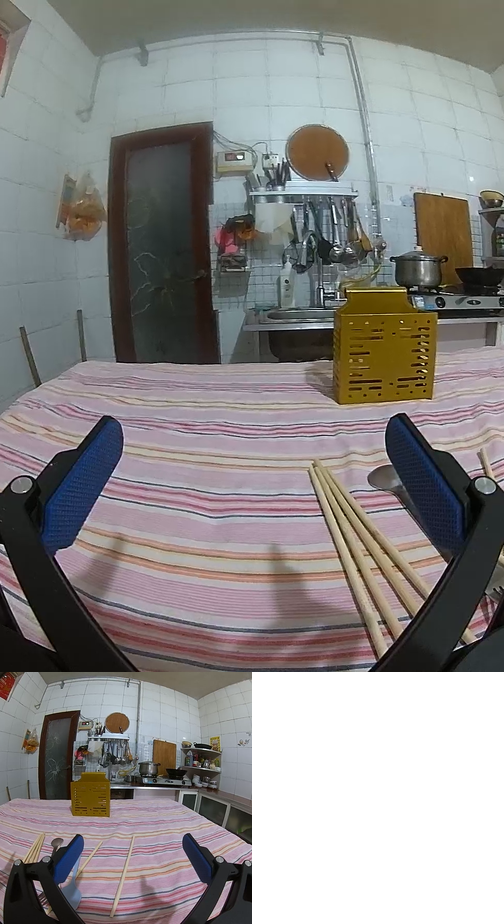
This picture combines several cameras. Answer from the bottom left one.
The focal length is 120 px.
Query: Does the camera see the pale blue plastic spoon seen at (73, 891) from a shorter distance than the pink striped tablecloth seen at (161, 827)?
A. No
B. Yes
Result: B. Yes
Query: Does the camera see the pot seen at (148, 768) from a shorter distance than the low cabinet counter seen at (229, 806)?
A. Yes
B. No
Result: B. No
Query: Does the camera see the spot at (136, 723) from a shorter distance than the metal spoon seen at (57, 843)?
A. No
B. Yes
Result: A. No
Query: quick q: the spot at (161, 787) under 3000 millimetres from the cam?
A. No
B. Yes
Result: B. Yes
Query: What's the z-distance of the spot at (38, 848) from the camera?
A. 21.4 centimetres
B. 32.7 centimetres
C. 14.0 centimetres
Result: A. 21.4 centimetres
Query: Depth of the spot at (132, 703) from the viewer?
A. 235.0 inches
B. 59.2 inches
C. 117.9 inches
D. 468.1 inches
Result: B. 59.2 inches
